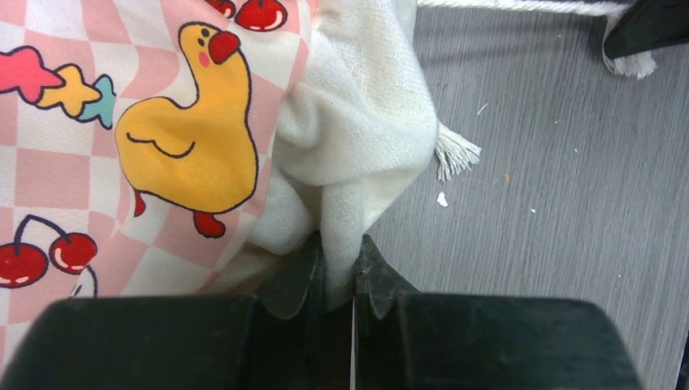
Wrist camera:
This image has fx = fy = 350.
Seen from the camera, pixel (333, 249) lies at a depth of 5 inches.
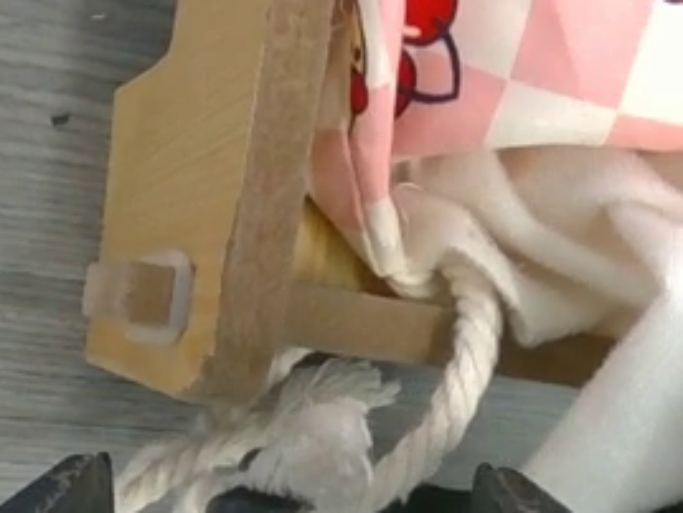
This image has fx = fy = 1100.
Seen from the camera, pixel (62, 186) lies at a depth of 10 inches.
